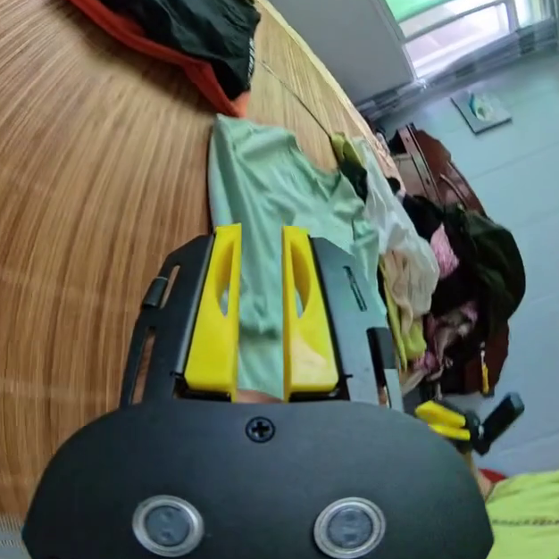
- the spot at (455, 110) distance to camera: 1.65m
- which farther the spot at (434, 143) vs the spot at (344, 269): the spot at (434, 143)
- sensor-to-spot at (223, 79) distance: 0.25m
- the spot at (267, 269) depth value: 0.28m
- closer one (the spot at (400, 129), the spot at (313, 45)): the spot at (313, 45)
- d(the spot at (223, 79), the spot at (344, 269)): 0.31m
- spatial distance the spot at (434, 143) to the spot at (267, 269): 2.31m
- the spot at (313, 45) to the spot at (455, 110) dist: 1.43m
